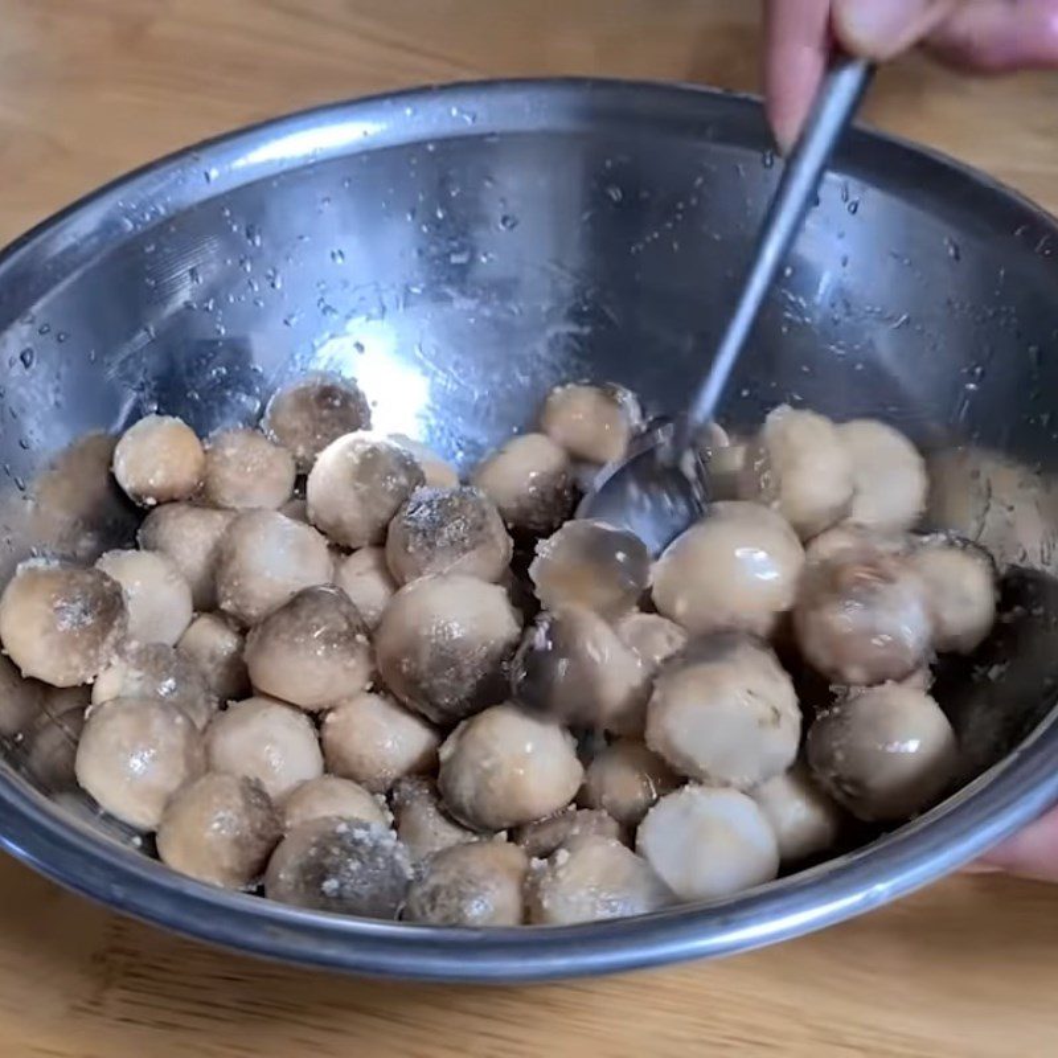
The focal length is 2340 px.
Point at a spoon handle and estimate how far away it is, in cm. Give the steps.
Location: (784, 221)
Endpoints: (689, 435), (856, 60)
Span in pixels = sqrt((856 - 689)^2 + (435 - 60)^2) = 411 px
Actual span ≈ 9.9 cm
Distance from the camera = focal length * actual span / span in pixels = 2340 * 9.9 / 411 = 56.4 cm
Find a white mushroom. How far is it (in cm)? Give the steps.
Location: (725, 713)
Endpoints: (657, 677), (796, 753)
Span in pixels = sqrt((796 - 657)^2 + (753 - 677)^2) = 158 px
Actual span ≈ 3.5 cm
Distance from the camera = focal length * actual span / span in pixels = 2340 * 3.5 / 158 = 51.8 cm
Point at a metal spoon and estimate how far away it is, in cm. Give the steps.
Location: (664, 446)
Endpoints: (632, 529), (862, 61)
Span in pixels = sqrt((862 - 632)^2 + (529 - 61)^2) = 521 px
Actual span ≈ 13.0 cm
Distance from the camera = focal length * actual span / span in pixels = 2340 * 13.0 / 521 = 58.4 cm
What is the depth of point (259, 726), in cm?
54.4
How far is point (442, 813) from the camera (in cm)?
53.6
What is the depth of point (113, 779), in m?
0.521
